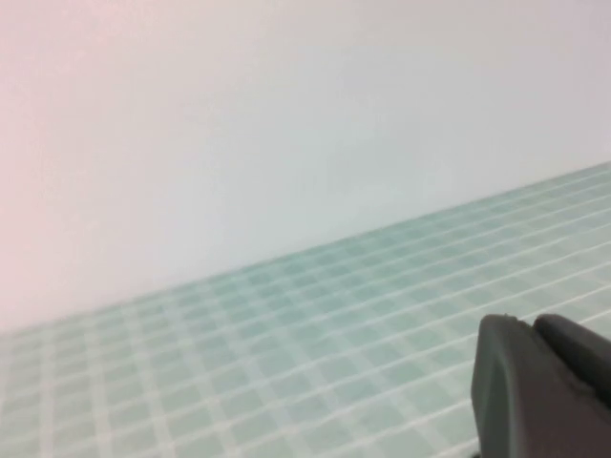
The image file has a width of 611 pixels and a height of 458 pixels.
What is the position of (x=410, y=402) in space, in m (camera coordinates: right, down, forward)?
(0.087, 0.133, 0.466)

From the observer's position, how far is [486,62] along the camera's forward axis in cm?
79.3

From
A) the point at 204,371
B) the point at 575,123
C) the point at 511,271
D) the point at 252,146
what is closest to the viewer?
the point at 204,371

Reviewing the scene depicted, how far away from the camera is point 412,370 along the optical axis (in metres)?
0.505

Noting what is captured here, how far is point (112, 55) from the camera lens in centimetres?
62.0

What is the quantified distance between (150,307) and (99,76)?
0.897ft

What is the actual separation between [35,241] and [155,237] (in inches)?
5.27

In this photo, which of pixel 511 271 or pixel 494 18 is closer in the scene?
pixel 511 271

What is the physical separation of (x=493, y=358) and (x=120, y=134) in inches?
24.47

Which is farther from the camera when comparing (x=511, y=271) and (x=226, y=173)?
(x=226, y=173)

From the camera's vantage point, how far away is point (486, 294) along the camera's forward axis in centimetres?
60.7

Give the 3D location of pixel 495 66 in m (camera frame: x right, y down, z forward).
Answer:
(0.267, -0.237, 0.801)

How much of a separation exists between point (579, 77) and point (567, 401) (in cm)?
90.0

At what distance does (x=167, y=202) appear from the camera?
710mm

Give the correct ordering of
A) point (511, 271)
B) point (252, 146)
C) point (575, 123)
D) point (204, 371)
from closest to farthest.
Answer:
point (204, 371), point (511, 271), point (252, 146), point (575, 123)

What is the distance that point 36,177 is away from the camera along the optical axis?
0.645 m

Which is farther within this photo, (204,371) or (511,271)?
(511,271)

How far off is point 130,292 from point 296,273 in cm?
21.4

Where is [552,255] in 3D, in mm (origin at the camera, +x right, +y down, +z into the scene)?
(286, 20, 665)

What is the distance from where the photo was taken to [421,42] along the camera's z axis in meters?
0.748

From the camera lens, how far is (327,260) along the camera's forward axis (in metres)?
0.751

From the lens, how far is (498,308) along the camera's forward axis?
0.577 metres

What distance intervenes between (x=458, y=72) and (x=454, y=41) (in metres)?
0.041
